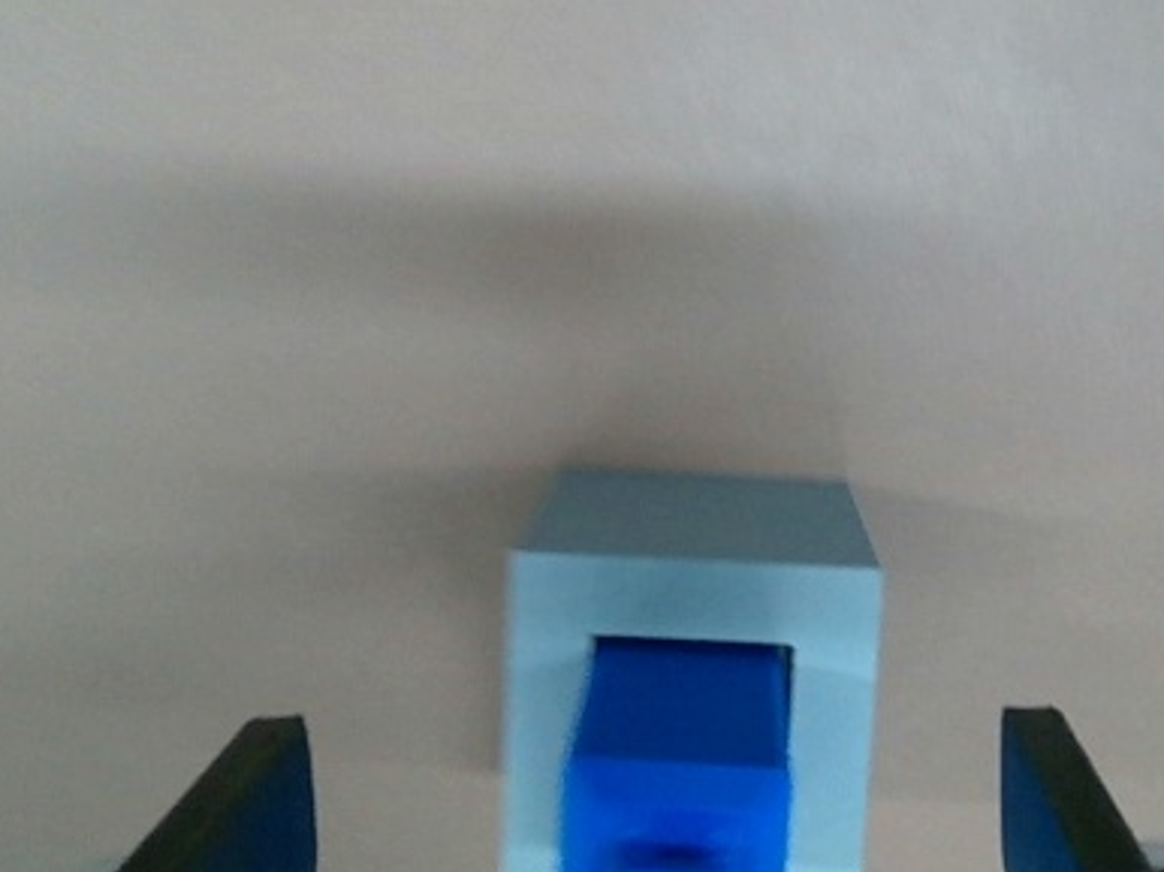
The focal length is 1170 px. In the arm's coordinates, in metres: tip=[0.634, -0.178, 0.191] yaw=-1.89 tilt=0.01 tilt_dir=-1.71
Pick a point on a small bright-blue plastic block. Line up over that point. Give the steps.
Small bright-blue plastic block: pixel (676, 767)
Going straight down, the gripper lands at: (703, 397)
Error right in the image ≈ -0.003 m
Error up in the image ≈ -0.047 m
Image right, in the arm's axes = (cos(yaw), sin(yaw)) = (cos(-1.89), sin(-1.89)) = (-0.314, -0.949)
Image up, in the arm's axes = (-sin(yaw), cos(yaw)) = (0.949, -0.314)
Move = error right × image right + error up × image up = -0.003 × (-0.314, -0.949) + (-0.047) × (0.949, -0.314) = (-0.044, 0.018) m
Goal = tip + move = (0.634, -0.178) + (-0.044, 0.018) = (0.590, -0.160) m
Length of the move = √((-0.044)² + 0.018²) = 0.048 m
Lined up before moving (within 0.02 m)? 0.048 ≥ 0.02, so no
